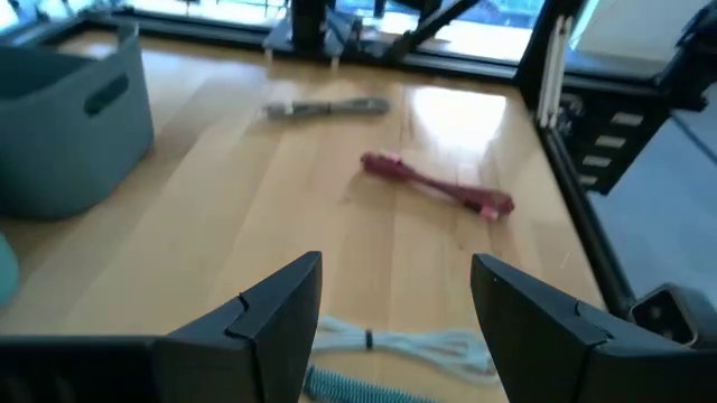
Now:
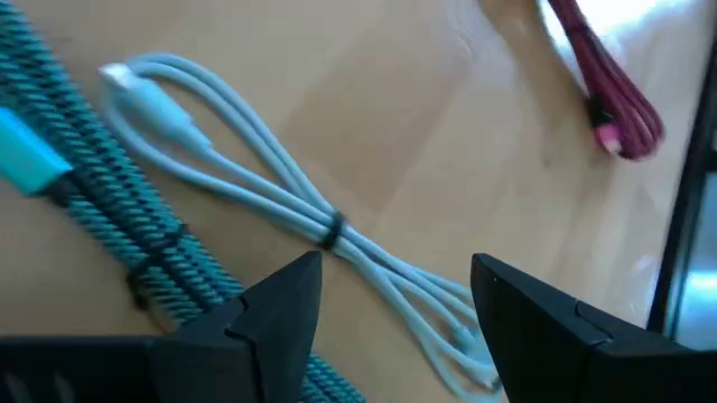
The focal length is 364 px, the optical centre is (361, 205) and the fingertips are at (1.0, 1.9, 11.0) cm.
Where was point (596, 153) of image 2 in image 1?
[488, 224]
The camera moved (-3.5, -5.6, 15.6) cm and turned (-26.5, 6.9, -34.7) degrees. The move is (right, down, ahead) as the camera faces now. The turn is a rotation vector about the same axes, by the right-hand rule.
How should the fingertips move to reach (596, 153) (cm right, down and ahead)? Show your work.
In image 1: (488, 224)
Lens distortion: small
Without the rotation = (488, 224) rotated by (26.5, -6.9, 34.7) degrees = (463, 120)
Parallax in x = 463 - 596 = -133 px
Pixels from centre = 463 - 361 = 102 px
Depth = (focal length * move right - pixels from centre * move ahead) / parallax = (364 * (-3.5) - 102 * 15.6) / (-133) = (-1274 - 1591.2) / (-133) = -2865.2 / (-133) = 21.5 cm
Right of the camera = (x - centre x) * depth / focal length = (596 - 361) * 21.5 / 364 = 13.9 cm
Down from the camera = (y - centre y) * depth / focal length = (153 - 205) * 21.5 / 364 = -3.1 cm
From the fingertips = (right, down, depth) - fingertips = (13.9, -3.1, 21.5) - (1.0, 1.9, 11.0) = (12.9, -5.0, 10.5) cm
Would the fingertips close on that exact spot? no
